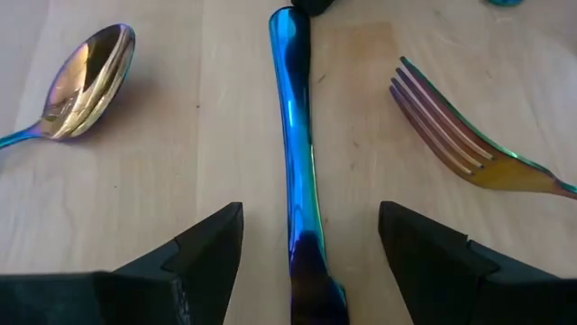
Depth check: which is nearer the camera, the surface at (x=348, y=193) or the surface at (x=188, y=107)? Format: JSON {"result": "surface at (x=348, y=193)"}
I want to know how far the surface at (x=147, y=52) is from the camera. Measure in centimeters. Round it. Format: JSON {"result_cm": 15}
Which is closer: the surface at (x=431, y=30), the surface at (x=402, y=249)? Format: JSON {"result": "surface at (x=402, y=249)"}
For the surface at (x=356, y=32) and the surface at (x=264, y=259), whose distance to the camera is larger? Format: JSON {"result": "surface at (x=356, y=32)"}
